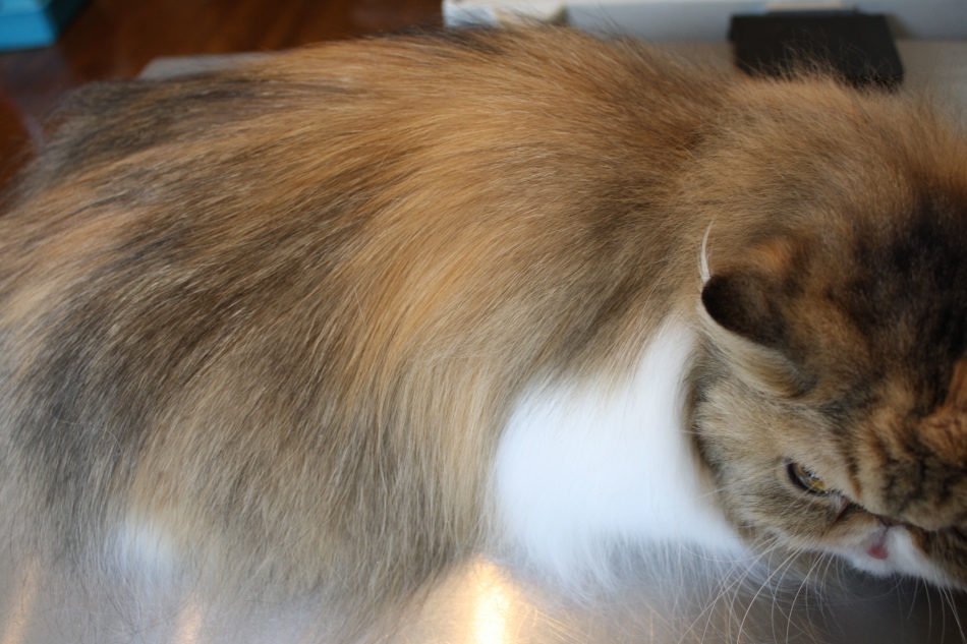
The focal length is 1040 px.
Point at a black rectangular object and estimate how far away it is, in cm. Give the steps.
Position in the image: (818, 44)
Edges: (729, 36), (898, 54)
Apparent size = sqrt((898 - 729)^2 + (54 - 36)^2) = 170 px
Real size ≈ 8.5 cm
Distance from the camera = focal length * real size / apparent size = 1040 * 8.5 / 170 = 52.0 cm
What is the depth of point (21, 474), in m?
0.377
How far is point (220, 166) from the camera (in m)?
0.379
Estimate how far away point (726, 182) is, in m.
0.351
